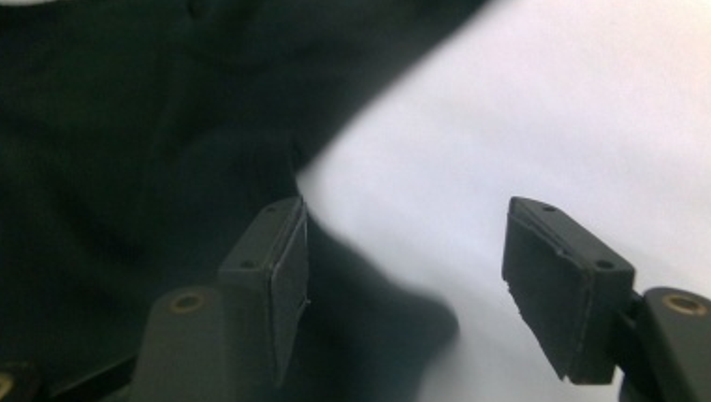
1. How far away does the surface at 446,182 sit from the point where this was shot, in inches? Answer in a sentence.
In camera coordinates, the surface at 446,182 has a depth of 6.3 in.
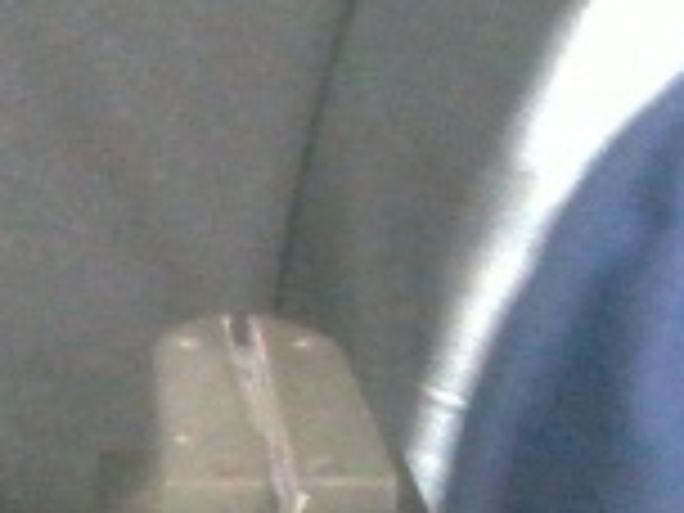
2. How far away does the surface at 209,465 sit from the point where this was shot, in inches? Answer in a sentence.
In camera coordinates, the surface at 209,465 has a depth of 3.1 in.
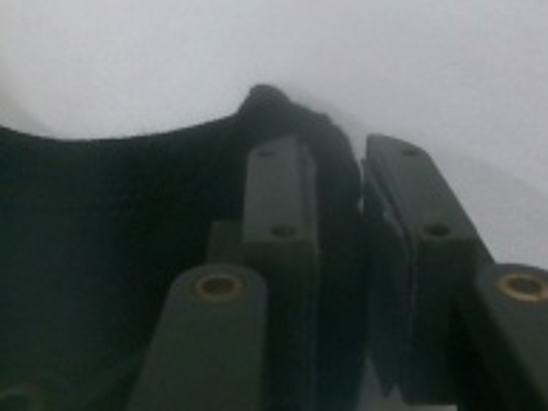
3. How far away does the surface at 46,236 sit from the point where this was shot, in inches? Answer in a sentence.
In camera coordinates, the surface at 46,236 has a depth of 4.0 in.
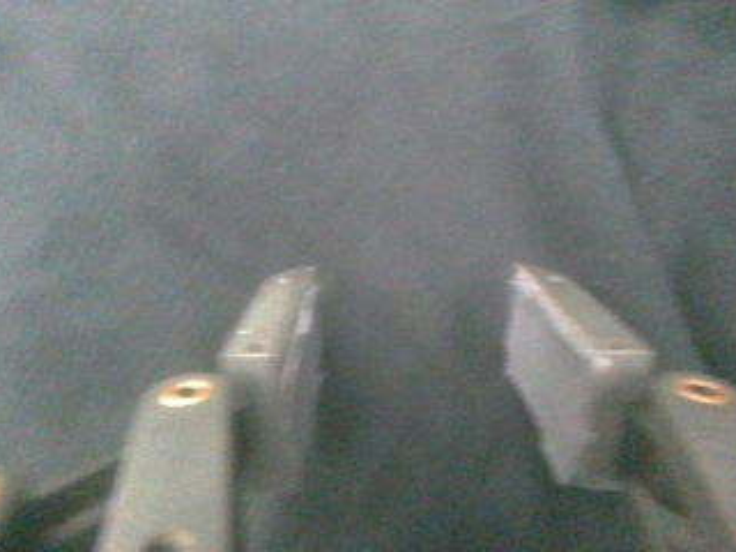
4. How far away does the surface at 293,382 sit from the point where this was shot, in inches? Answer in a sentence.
In camera coordinates, the surface at 293,382 has a depth of 3.1 in.
